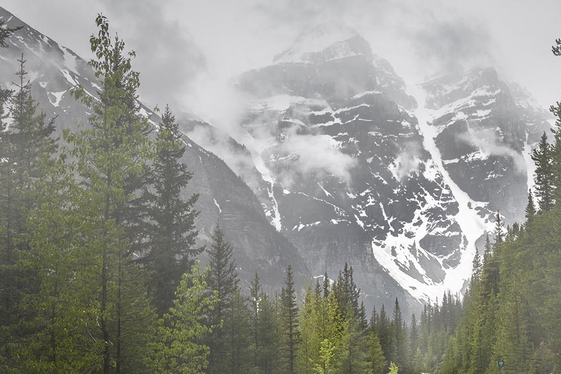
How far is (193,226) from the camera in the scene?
35572mm

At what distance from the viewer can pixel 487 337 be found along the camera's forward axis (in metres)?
65.1

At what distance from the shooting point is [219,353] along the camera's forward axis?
3789cm

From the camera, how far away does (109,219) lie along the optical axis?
15.8m

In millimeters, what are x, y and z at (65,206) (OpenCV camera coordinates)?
(-4958, 455, 16260)

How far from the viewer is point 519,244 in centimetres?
6083

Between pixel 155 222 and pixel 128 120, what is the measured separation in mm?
23144

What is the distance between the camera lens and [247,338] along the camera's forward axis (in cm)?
4372

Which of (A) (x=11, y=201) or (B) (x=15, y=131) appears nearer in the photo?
(A) (x=11, y=201)

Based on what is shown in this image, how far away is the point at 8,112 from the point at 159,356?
12.2 m

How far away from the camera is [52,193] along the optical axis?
15.9 meters

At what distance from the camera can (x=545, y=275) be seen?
30687 mm

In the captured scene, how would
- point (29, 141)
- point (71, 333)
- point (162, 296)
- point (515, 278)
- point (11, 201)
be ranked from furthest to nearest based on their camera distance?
1. point (515, 278)
2. point (162, 296)
3. point (29, 141)
4. point (11, 201)
5. point (71, 333)

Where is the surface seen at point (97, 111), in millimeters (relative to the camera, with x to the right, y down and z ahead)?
(-4255, -1801, 16335)

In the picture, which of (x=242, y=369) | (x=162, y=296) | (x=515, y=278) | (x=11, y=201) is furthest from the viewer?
(x=515, y=278)

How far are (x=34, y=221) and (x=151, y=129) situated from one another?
4283mm

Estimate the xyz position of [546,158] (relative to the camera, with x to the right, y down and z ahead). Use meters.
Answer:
(18.50, -2.03, 42.83)

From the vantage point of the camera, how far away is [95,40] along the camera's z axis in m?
16.2

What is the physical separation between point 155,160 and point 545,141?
37.5 metres

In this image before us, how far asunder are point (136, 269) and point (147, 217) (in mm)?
14785

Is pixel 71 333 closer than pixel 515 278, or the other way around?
pixel 71 333

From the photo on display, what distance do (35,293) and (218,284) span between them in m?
26.5

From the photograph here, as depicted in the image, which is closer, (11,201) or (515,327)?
(11,201)
